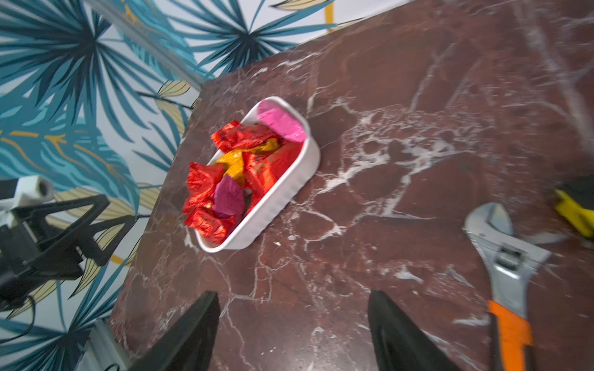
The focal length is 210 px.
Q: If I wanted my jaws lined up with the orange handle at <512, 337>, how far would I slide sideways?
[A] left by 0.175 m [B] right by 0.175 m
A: B
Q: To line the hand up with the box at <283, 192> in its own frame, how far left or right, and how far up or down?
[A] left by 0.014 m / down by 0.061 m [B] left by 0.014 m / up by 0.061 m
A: A
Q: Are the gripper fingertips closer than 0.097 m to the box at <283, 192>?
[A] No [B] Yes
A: A
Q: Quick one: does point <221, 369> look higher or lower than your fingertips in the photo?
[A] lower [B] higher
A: A
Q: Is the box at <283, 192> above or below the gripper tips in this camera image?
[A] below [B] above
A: B
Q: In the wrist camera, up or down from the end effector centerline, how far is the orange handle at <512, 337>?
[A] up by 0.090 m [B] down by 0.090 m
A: B
